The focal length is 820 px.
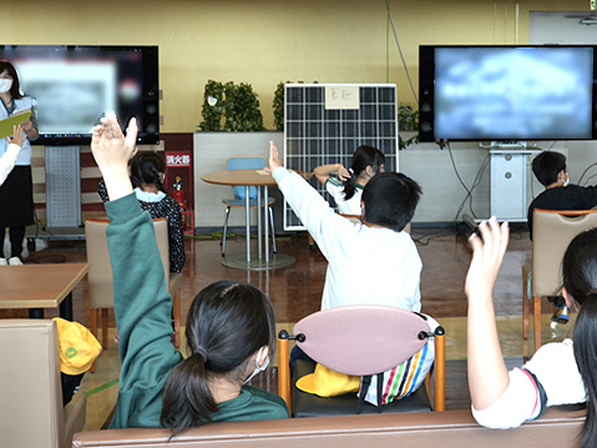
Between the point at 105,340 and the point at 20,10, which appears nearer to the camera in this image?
the point at 105,340

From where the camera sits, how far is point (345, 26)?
8.95 metres

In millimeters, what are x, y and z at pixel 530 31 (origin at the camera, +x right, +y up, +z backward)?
(2536, 2100, -8986)

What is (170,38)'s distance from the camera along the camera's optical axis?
8776 mm

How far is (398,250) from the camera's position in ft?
8.99

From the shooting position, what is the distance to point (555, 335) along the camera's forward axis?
4.64 metres

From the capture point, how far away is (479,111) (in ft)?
25.5

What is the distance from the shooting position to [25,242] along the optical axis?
23.2ft

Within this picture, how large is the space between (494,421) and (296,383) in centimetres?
125

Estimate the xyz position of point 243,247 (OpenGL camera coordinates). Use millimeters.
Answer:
(-489, -211, -7256)

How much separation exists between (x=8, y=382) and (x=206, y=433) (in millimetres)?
915

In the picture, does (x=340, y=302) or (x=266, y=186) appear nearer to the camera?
(x=340, y=302)

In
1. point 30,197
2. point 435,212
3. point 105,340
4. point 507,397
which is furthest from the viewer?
point 435,212

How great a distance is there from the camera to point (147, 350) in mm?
1586

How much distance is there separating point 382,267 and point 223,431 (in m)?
1.37

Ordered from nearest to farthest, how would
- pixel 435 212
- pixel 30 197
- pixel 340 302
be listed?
pixel 340 302 → pixel 30 197 → pixel 435 212

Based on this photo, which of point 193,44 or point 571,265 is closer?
point 571,265

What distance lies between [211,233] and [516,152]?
3002 mm

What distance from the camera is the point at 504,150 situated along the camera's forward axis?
7.84 meters

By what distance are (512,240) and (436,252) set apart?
103 centimetres

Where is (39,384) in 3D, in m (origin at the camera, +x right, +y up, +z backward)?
(-0.68, -0.42, -2.14)

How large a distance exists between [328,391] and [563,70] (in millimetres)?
6138

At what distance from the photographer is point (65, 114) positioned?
23.6 ft
